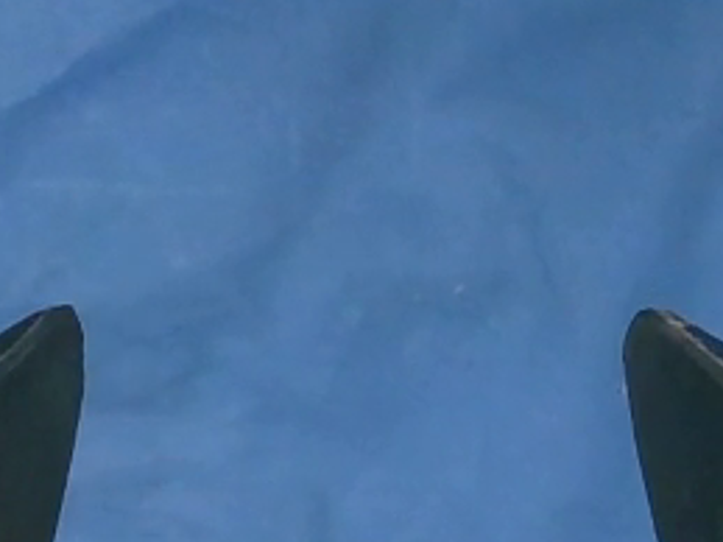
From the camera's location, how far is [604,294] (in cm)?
27.5

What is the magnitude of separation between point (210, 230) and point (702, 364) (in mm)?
176

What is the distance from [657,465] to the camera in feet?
0.444

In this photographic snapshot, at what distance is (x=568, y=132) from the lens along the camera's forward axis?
10.03 inches

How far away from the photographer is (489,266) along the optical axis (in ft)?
0.901

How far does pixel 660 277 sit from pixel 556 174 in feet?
0.124

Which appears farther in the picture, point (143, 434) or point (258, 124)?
point (143, 434)

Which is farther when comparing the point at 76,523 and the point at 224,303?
the point at 76,523

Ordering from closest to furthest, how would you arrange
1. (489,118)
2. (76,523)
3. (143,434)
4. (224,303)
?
(489,118), (224,303), (143,434), (76,523)

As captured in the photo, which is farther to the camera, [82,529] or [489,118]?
[82,529]

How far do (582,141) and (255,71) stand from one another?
0.078m

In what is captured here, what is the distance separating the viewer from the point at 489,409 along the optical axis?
0.970 feet

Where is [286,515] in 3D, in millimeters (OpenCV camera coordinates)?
(-22, 70, 321)

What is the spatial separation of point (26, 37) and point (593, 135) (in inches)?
5.32

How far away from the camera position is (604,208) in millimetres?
264

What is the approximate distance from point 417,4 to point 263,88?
0.041m

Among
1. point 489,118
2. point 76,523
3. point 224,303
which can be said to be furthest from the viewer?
point 76,523

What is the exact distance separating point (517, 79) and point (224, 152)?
7.3cm

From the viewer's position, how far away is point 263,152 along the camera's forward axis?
265 millimetres

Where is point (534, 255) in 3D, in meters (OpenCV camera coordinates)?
(0.043, -0.004, 0.272)

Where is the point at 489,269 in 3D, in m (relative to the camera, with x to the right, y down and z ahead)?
(0.032, -0.001, 0.275)

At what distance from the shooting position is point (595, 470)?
302 mm

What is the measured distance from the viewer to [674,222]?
10.35 inches
